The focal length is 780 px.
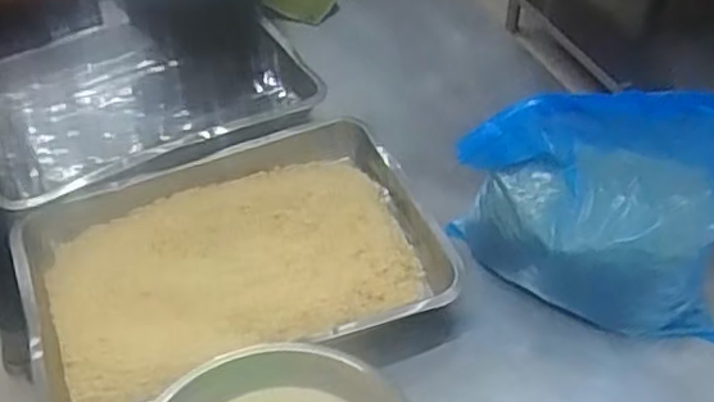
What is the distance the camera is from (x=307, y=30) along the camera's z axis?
1.12 meters

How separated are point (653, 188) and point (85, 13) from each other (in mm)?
757

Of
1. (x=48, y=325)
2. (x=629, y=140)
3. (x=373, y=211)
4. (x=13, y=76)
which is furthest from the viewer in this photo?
(x=13, y=76)

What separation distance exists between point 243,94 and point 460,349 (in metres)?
0.46

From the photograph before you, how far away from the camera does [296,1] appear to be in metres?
1.14

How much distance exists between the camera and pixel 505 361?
2.442 feet

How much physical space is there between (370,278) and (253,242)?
0.422 feet

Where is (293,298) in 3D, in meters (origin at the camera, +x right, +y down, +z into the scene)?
(-0.059, 0.091, 0.736)

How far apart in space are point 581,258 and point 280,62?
496 mm

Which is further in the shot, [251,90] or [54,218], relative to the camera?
[251,90]

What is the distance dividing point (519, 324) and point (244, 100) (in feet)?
1.50

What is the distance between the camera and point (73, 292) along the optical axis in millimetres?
759

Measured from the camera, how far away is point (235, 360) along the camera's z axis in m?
0.65

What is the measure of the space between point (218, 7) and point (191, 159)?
0.34m

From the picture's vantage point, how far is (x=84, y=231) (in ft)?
2.71

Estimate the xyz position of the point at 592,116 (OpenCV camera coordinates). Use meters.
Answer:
(0.206, -0.074, 0.675)

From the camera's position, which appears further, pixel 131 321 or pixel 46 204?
pixel 46 204

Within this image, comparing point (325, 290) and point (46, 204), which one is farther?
point (46, 204)

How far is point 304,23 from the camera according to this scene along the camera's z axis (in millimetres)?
1121

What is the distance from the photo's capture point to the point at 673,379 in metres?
0.71

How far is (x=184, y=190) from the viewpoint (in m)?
0.85

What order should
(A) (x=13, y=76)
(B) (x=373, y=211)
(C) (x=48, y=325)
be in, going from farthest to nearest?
(A) (x=13, y=76) > (B) (x=373, y=211) > (C) (x=48, y=325)

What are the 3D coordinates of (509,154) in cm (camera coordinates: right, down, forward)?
(14.1, -4.3, 72.1)
